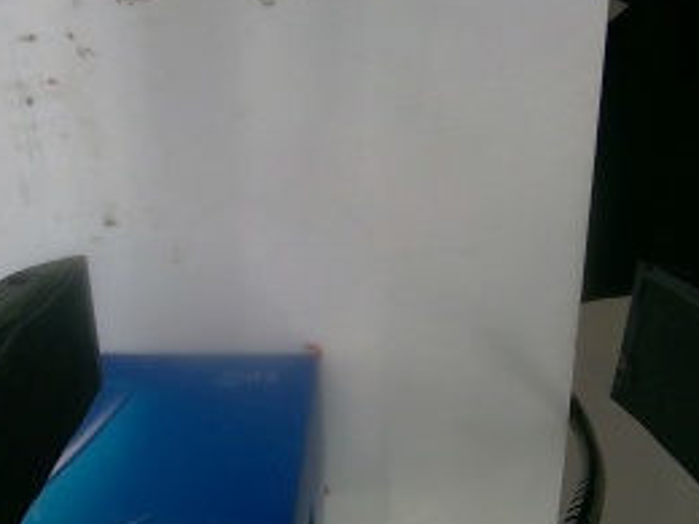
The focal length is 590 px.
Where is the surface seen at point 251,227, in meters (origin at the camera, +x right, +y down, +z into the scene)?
(-0.054, -0.019, 0.318)

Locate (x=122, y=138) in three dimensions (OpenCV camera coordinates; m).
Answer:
(-0.122, -0.066, 0.304)

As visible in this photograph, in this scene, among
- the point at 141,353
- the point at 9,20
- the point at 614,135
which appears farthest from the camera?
the point at 614,135

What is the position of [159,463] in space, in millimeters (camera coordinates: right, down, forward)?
(-80, 85, 240)

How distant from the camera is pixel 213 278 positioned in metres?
0.33

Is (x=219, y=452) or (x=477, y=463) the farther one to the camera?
(x=477, y=463)

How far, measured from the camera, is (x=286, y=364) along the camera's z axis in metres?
0.33

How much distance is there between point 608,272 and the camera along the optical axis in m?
0.46

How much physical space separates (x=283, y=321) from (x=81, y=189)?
0.442ft

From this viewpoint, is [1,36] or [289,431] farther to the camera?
[1,36]

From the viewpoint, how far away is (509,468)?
0.36m

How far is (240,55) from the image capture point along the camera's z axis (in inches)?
11.54

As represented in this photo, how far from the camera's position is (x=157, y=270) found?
32.5 cm

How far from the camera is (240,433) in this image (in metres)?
0.26

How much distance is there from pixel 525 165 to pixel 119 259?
22.7cm

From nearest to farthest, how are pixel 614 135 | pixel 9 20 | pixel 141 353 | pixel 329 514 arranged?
pixel 9 20 → pixel 141 353 → pixel 329 514 → pixel 614 135

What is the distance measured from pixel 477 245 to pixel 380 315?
0.07 metres

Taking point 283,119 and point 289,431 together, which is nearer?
point 289,431

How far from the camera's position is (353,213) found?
1.039 feet

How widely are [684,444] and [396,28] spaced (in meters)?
0.25

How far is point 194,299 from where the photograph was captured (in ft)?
1.08

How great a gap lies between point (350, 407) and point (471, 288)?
100 millimetres

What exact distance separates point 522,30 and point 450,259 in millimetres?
120
